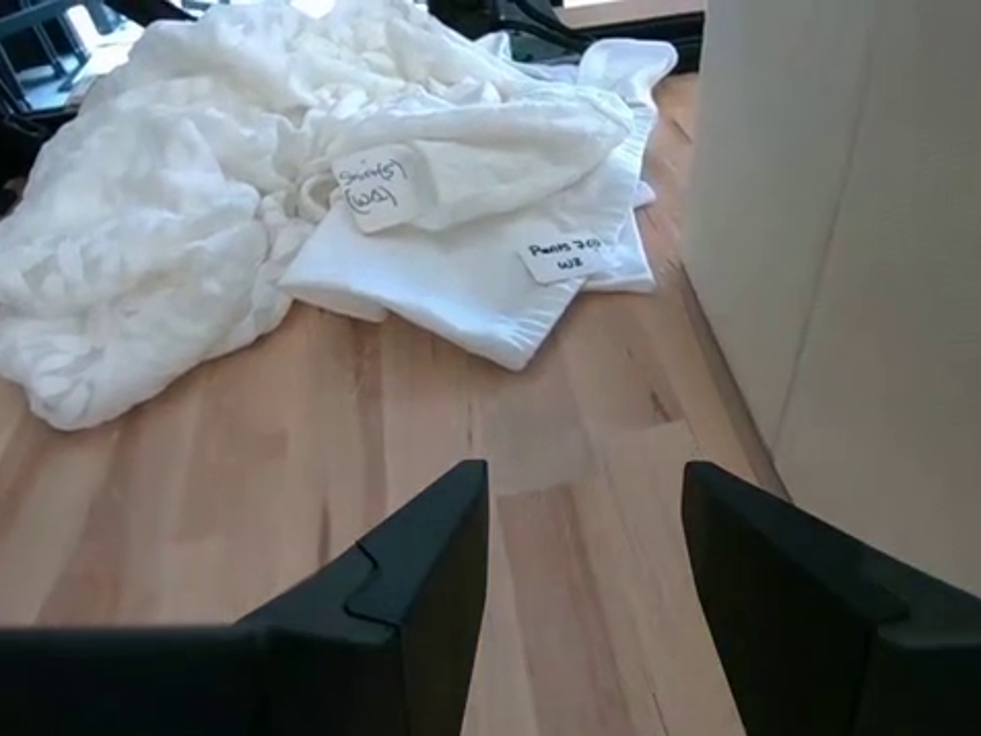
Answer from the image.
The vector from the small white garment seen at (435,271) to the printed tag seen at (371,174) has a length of 7 cm.
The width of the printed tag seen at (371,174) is 4 cm.
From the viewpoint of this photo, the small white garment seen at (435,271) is 33 cm away.
